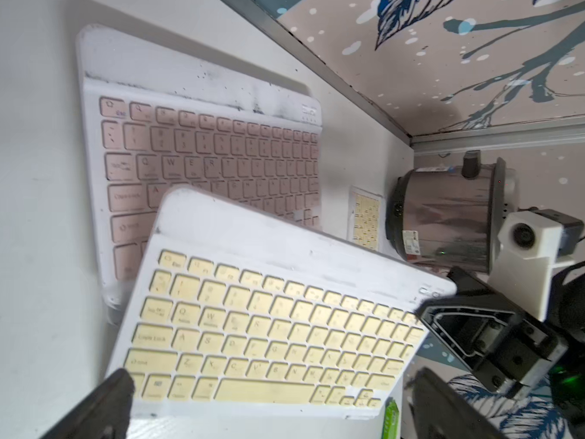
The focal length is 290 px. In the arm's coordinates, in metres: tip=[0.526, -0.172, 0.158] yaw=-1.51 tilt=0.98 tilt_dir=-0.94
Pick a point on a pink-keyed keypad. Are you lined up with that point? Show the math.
Pink-keyed keypad: at (208, 156)
Spot straight below the gripper: (100, 305)
Error right in the image ≈ 0.070 m
Error up in the image ≈ 0.094 m
Image right, in the arm's axes = (cos(yaw), sin(yaw)) = (cos(-1.51), sin(-1.51)) = (0.061, -0.998)
Image up, in the arm's axes = (-sin(yaw), cos(yaw)) = (0.998, 0.061)
Move = error right × image right + error up × image up = 0.070 × (0.061, -0.998) + 0.094 × (0.998, 0.061) = (0.098, -0.064) m
Goal = tip + move = (0.526, -0.172) + (0.098, -0.064) = (0.624, -0.236) m
Length of the move = √(0.098² + (-0.064)²) = 0.117 m
Lined up (within 0.02 m)? 0.117 ≥ 0.02, so no
